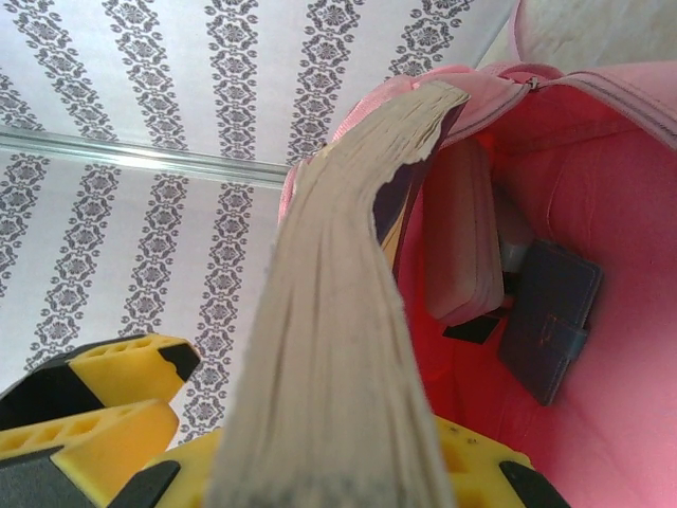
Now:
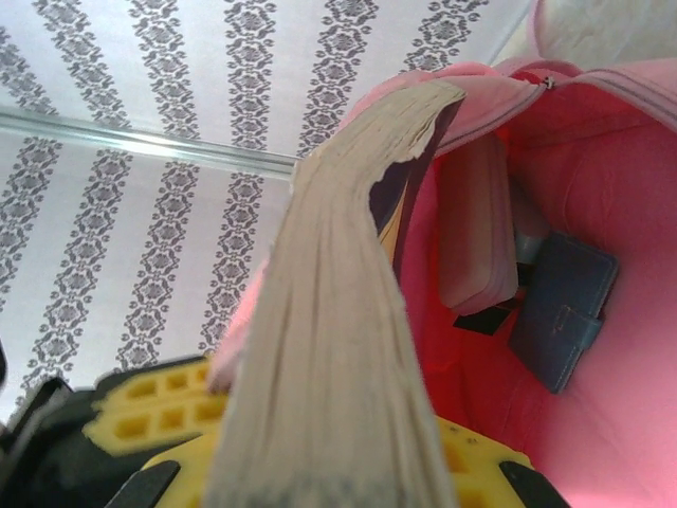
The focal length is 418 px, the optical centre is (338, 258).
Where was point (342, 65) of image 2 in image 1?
[326, 73]
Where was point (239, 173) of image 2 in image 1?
[229, 183]
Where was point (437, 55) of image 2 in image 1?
[421, 61]
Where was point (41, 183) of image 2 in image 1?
[29, 200]
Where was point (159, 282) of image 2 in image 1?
[150, 295]
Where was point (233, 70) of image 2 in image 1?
[218, 81]
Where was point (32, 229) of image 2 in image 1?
[20, 246]
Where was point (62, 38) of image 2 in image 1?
[45, 55]
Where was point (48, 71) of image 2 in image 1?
[32, 87]
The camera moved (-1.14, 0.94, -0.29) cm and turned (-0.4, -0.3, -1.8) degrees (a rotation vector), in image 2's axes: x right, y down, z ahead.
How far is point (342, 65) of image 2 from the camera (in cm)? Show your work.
Match in image 1: (326, 73)
Lens distortion: small
With the camera's turn undone = (326, 73) rotated by (0.4, 0.3, 1.8) degrees = (334, 69)
Parallax in x = 334 - 342 = -8 px, too small to triangulate
Depth by eye ~ 64.6 cm
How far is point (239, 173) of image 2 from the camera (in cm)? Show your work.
Match in image 1: (229, 183)
Lens distortion: small
With the camera's turn undone = (229, 183) rotated by (0.4, 0.3, 1.8) degrees = (234, 177)
Parallax in x = 234 - 239 = -5 px, too small to triangulate
Depth by eye ~ 89.3 cm
